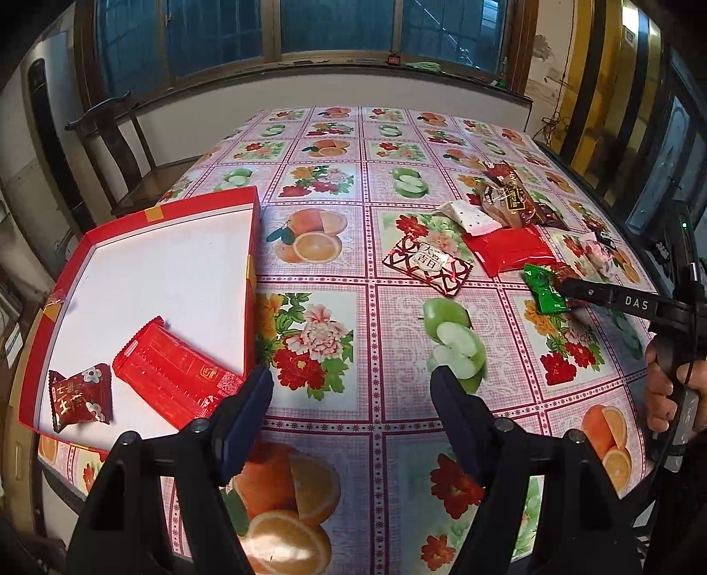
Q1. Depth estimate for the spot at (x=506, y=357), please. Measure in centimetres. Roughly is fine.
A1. 19 centimeters.

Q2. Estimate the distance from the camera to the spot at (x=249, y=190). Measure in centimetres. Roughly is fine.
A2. I'd say 26 centimeters.

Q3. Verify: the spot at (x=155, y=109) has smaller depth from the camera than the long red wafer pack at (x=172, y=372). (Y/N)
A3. N

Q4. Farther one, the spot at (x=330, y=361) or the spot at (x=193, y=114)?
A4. The spot at (x=193, y=114) is deeper.

